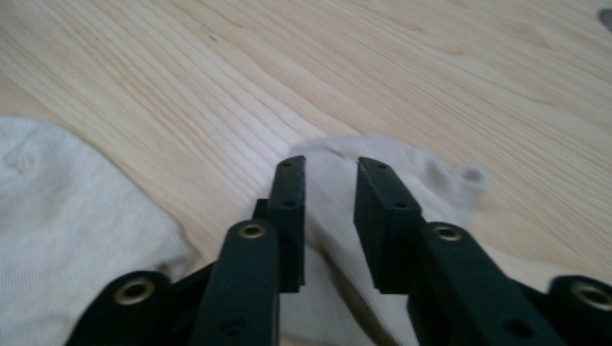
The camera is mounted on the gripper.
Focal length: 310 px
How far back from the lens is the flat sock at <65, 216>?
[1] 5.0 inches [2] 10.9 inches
[1]

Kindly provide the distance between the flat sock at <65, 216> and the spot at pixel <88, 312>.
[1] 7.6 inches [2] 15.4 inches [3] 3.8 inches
[3]

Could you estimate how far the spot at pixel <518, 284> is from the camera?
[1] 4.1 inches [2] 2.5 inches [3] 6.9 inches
[2]

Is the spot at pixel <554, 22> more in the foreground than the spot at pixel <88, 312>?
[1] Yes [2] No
[2]

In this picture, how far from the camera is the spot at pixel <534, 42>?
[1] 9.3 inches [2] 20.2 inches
[1]

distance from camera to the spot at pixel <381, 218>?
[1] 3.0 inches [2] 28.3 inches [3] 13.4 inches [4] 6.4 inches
[1]

